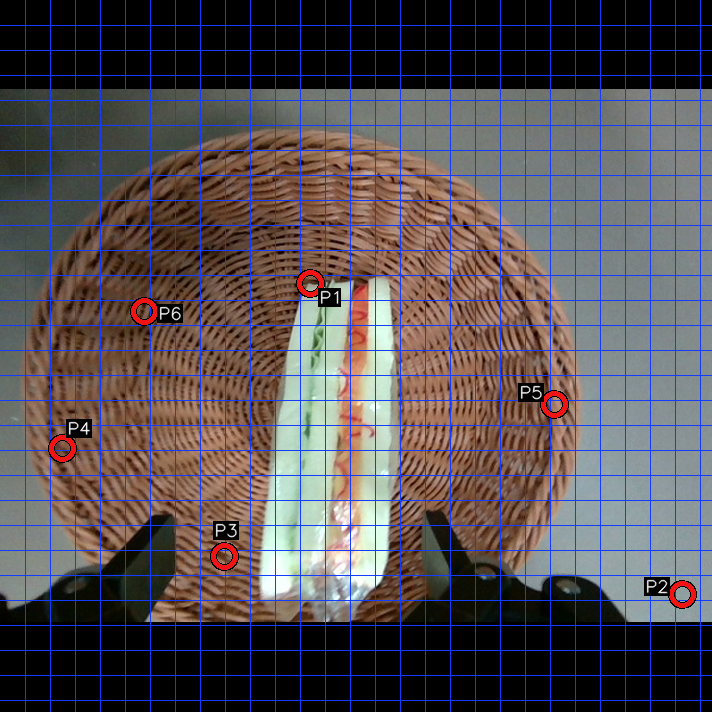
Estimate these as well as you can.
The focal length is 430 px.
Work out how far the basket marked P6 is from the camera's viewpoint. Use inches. 10.0 in
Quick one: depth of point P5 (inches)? 8.6 in
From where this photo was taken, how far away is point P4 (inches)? 9.4 in
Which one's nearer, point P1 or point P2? point P1
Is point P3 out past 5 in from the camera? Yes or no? yes
